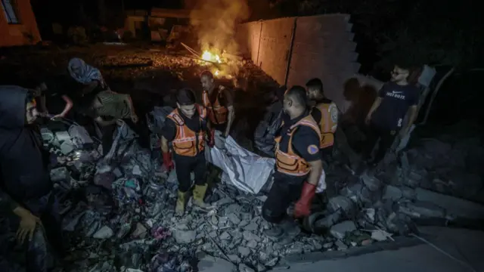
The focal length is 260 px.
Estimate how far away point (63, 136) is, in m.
5.000
